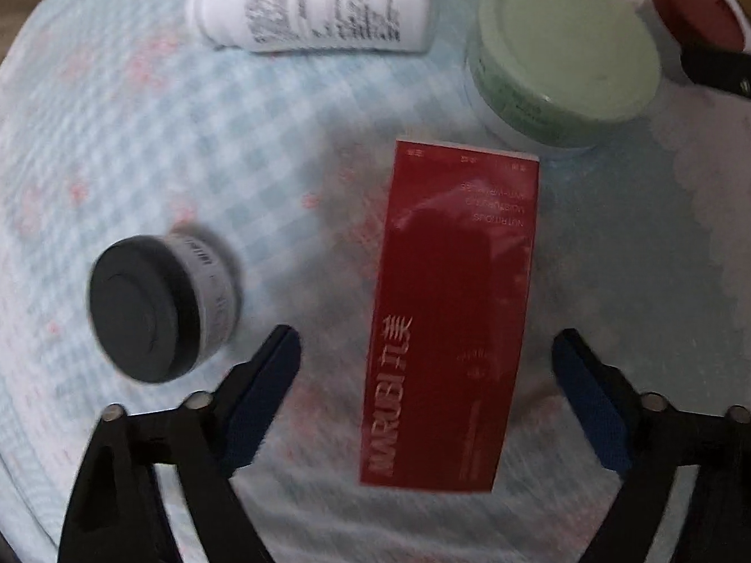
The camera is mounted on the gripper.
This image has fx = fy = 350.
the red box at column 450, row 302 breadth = 40 mm.
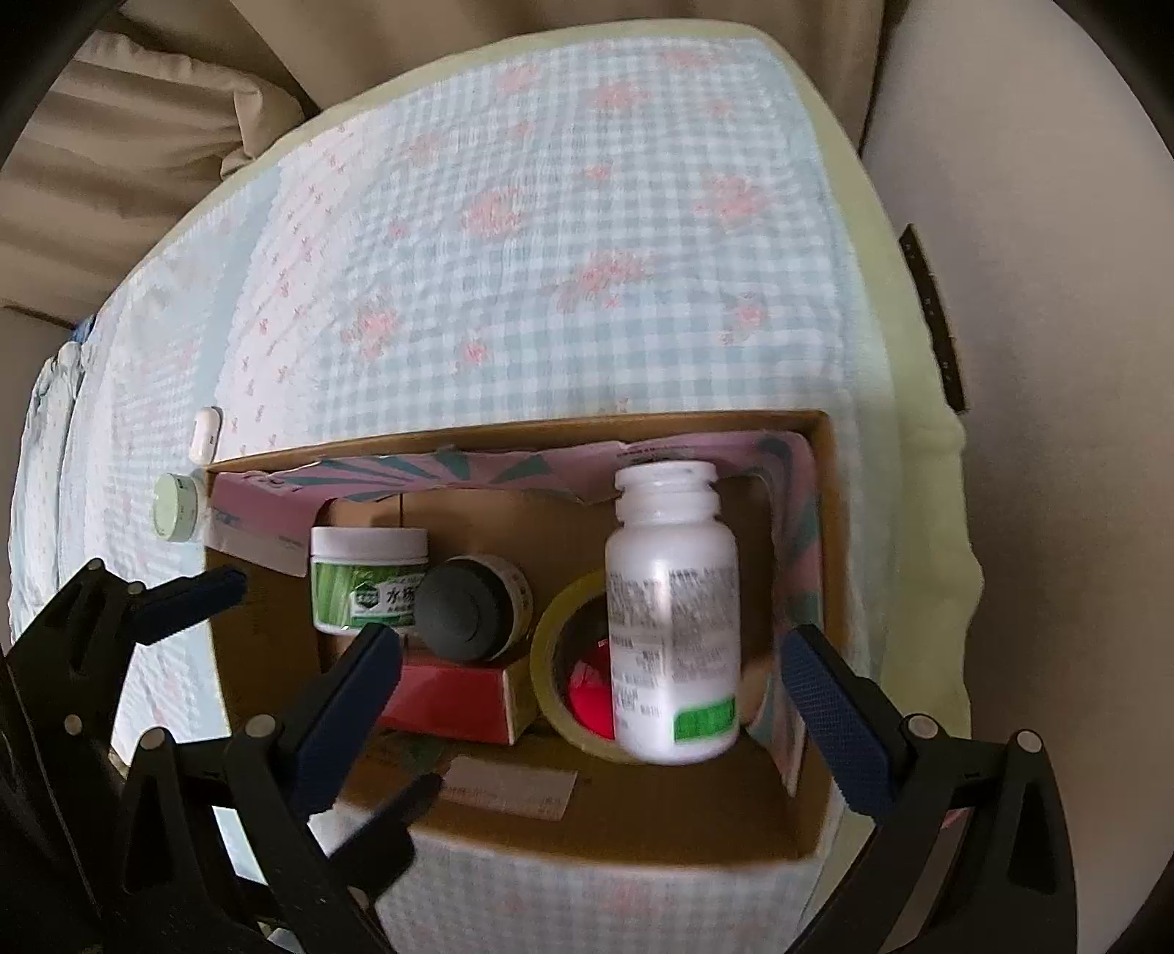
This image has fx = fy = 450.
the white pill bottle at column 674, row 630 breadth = 42 mm.
